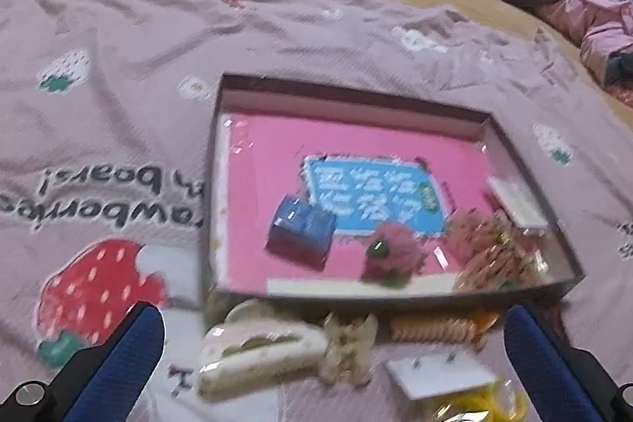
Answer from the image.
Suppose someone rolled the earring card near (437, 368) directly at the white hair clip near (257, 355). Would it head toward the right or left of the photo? left
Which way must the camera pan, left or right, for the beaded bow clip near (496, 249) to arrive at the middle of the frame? right
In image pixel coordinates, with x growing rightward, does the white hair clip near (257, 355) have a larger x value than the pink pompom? no
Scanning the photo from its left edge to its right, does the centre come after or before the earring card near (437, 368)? before
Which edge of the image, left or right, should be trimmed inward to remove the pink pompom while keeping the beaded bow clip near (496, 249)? left
